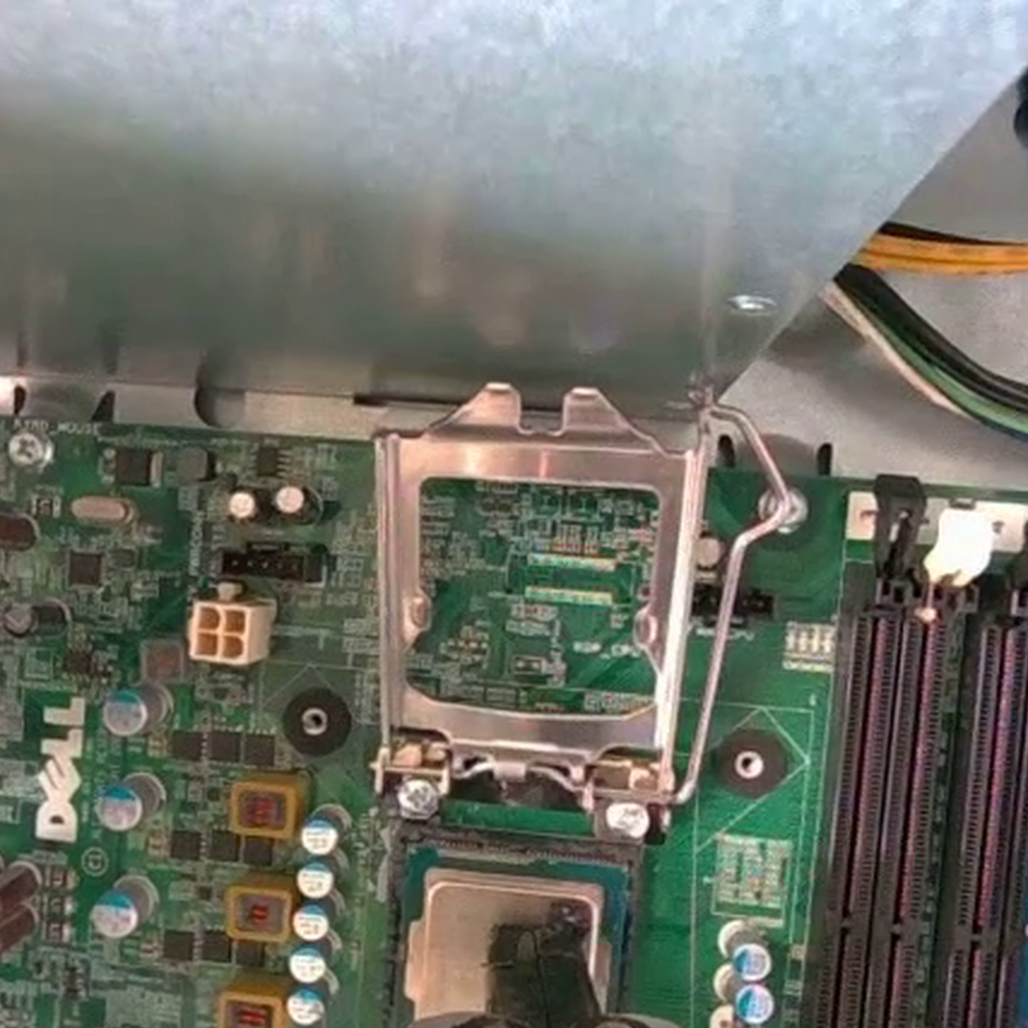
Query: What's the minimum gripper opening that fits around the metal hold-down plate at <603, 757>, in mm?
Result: 47 millimetres.
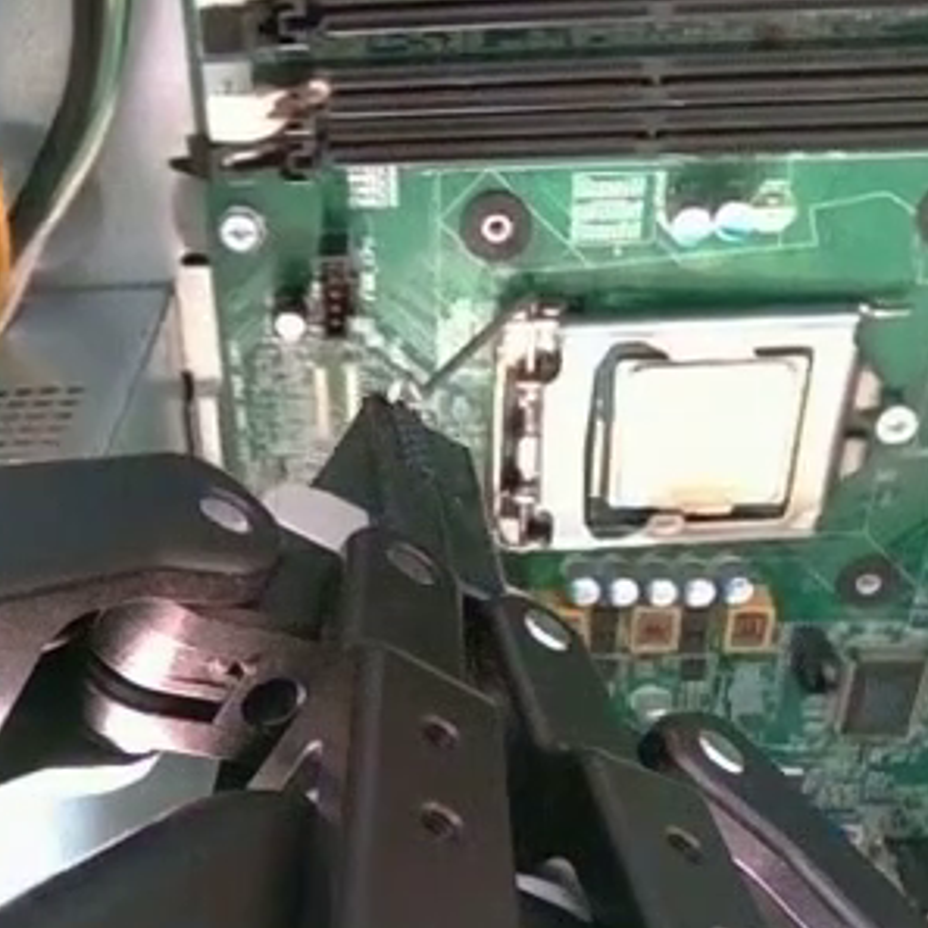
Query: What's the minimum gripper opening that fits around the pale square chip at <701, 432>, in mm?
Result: 34 millimetres.
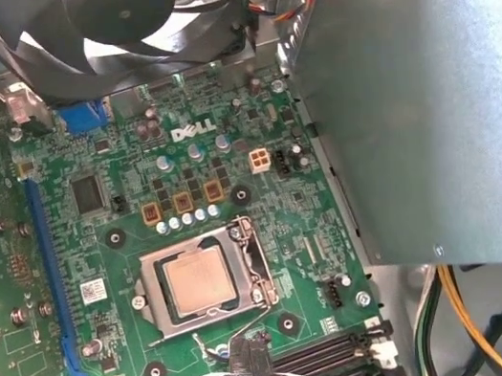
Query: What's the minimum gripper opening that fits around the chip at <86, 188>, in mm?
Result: 15 millimetres.
